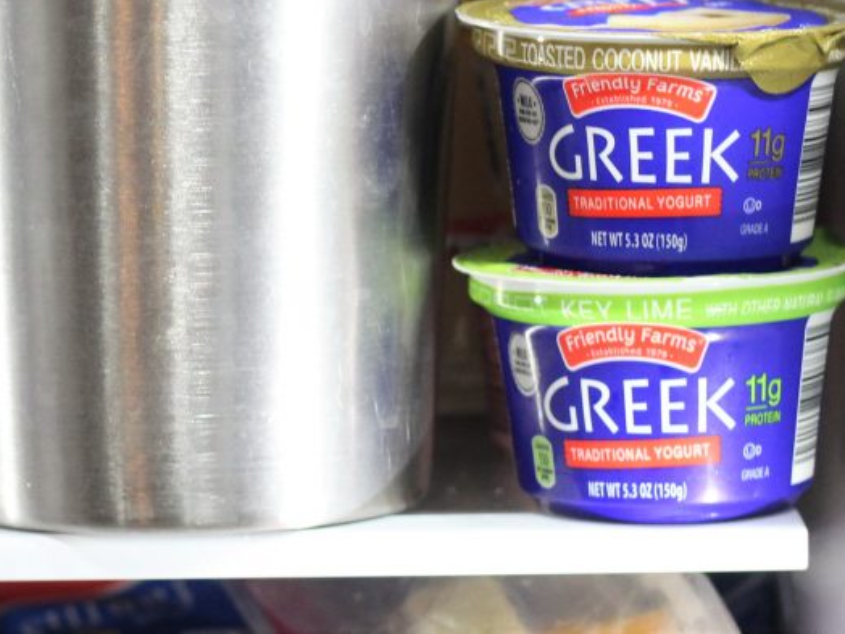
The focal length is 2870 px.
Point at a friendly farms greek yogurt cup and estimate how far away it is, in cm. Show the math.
Position in the image: (661, 381)
Edge pixels: (505, 375), (823, 387)
Size in the image = √((823 − 505)² + (387 − 375)²) = 318 px
Actual size ≈ 7.8 cm
Distance from the camera = focal length × actual size / size in the image = 2870 × 7.8 / 318 = 70.4 cm
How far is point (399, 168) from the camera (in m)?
0.717
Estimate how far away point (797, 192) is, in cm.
70.3
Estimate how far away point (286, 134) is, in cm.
69.7
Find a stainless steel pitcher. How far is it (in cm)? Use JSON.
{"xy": [163, 126], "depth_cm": 69.5}
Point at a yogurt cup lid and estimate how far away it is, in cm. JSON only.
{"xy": [658, 297], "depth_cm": 69.7}
